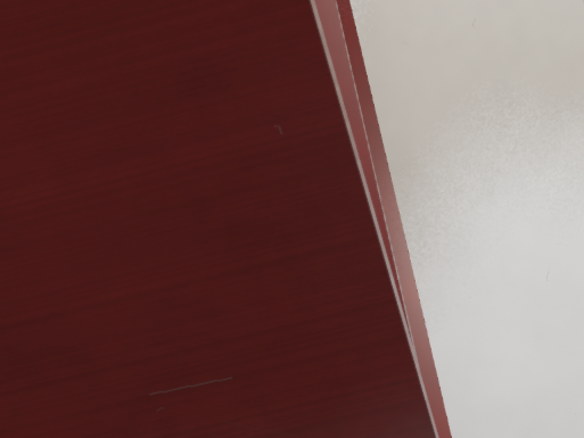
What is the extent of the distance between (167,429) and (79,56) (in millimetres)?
137

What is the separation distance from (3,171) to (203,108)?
0.134 feet

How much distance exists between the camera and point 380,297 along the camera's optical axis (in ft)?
1.142

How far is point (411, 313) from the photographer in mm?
764

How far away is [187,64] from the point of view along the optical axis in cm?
27.8

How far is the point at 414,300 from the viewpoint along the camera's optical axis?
76.8 cm

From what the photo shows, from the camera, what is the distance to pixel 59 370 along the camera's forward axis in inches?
13.90

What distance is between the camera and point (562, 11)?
2.873 ft

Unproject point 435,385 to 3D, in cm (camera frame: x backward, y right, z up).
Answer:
(-73.8, 6.9, -8.0)

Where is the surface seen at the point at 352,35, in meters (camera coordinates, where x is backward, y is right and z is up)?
(-0.879, 0.035, 0.105)

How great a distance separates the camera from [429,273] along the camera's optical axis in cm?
79.3

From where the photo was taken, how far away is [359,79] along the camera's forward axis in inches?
33.83

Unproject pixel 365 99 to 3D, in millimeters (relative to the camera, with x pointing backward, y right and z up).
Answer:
(-850, 41, 66)

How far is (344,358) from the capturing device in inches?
14.45
